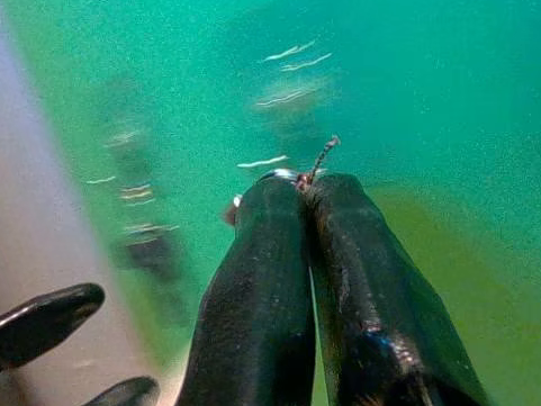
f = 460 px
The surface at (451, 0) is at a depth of 9.2 cm.
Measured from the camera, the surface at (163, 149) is 18.8 cm away.
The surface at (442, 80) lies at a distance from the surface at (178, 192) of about 12.5 cm.
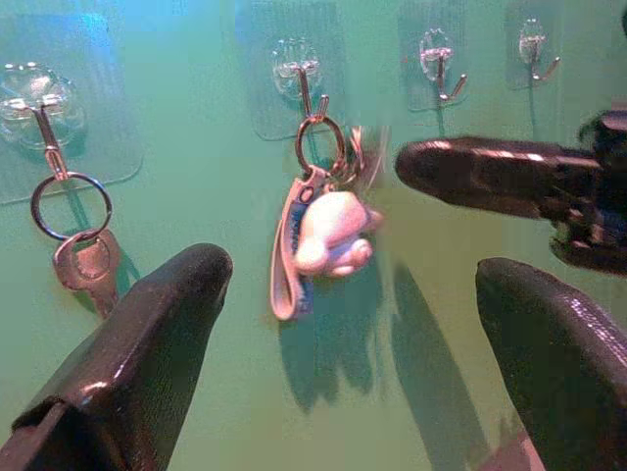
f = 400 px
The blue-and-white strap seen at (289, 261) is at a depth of 17.3 cm.
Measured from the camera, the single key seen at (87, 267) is 13.4 cm away.
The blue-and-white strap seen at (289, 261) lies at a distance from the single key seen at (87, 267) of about 7.6 cm.
